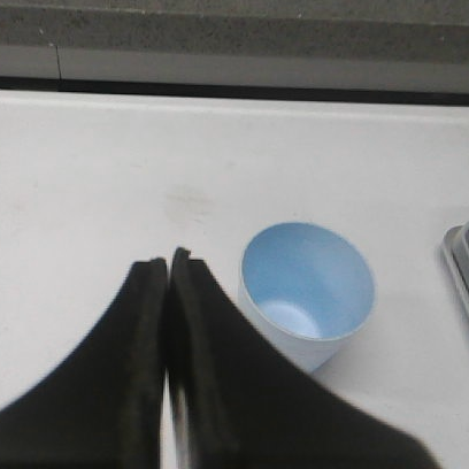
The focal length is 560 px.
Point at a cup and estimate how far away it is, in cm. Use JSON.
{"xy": [306, 295], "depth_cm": 38.0}
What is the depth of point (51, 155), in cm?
48.2
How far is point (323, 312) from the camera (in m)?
0.37
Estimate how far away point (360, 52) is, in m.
0.49
